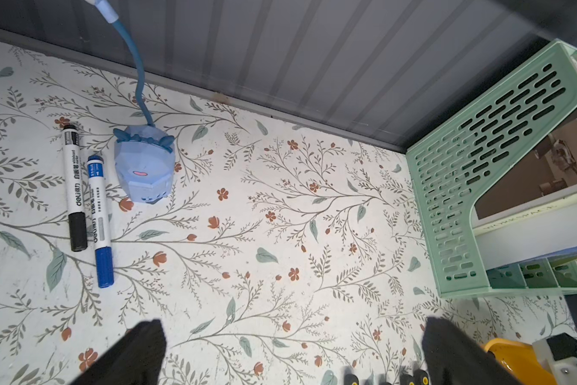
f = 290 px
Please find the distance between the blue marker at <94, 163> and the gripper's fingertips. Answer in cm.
33.4

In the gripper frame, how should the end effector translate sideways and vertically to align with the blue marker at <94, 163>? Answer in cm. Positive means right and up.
[-22.5, -5.5]

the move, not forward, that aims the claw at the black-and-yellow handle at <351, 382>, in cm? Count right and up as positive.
[7.5, -28.3]

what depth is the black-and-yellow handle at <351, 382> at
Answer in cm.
34.9

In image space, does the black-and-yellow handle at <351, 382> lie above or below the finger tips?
below

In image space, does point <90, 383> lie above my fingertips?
no

